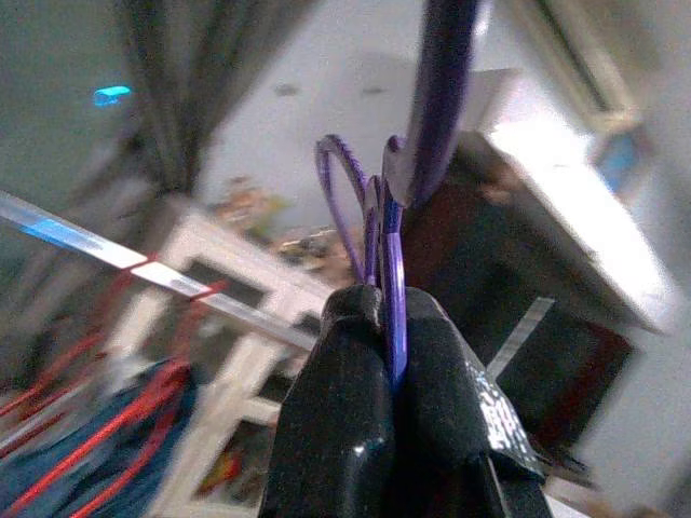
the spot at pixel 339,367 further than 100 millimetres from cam No.
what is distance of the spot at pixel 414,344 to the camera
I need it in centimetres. 7.1 centimetres.
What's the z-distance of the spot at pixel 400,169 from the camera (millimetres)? 64 millimetres.
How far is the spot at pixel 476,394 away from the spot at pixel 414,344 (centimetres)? 1.2 centimetres.
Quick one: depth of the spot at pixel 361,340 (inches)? 2.8 inches.
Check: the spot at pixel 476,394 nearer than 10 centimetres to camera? Yes.
